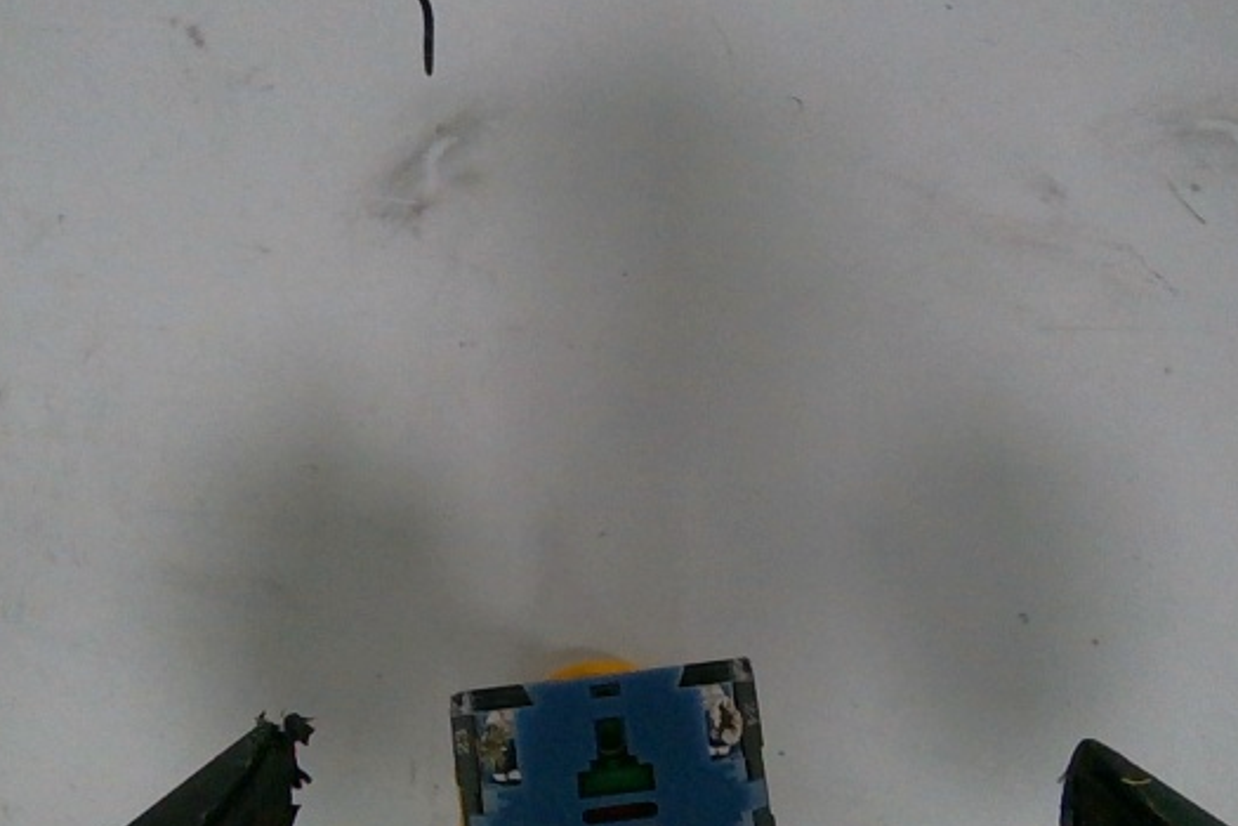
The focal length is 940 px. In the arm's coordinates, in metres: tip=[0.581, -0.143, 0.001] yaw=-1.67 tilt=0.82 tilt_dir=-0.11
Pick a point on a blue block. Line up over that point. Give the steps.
Blue block: at (621, 813)
Going straight down, the gripper lands at: (666, 730)
Gap right in the image ≈ -0.005 m
Gap up in the image ≈ -0.009 m
Image right, in the arm's axes = (cos(yaw), sin(yaw)) = (cos(-1.67), sin(-1.67)) = (-0.099, -0.995)
Image up, in the arm's axes = (-sin(yaw), cos(yaw)) = (0.995, -0.099)
Move = gap right × image right + gap up × image up = -0.005 × (-0.099, -0.995) + (-0.009) × (0.995, -0.099) = (-0.008, 0.006) m
New position = tip + move = (0.581, -0.143) + (-0.008, 0.006) = (0.573, -0.137) m
Length of the move = √((-0.008)² + 0.006²) = 0.010 m
Lined up before the move (within 0.02 m)? 0.010 < 0.02, so yes
